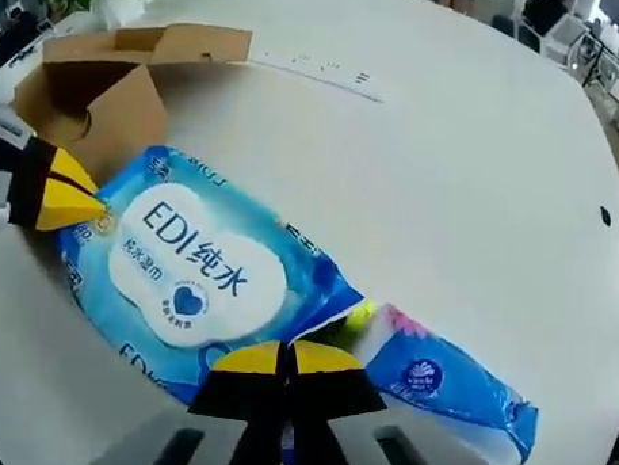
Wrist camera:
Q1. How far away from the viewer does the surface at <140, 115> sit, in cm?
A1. ~19.3 centimetres

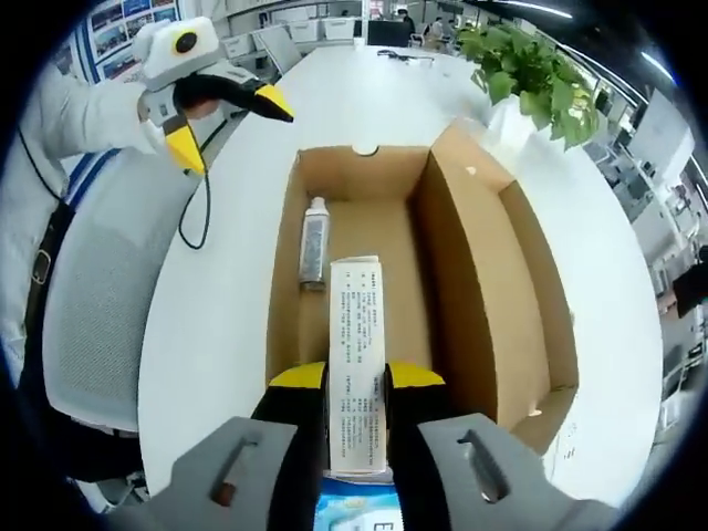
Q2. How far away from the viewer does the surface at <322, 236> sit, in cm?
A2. ~24.7 centimetres

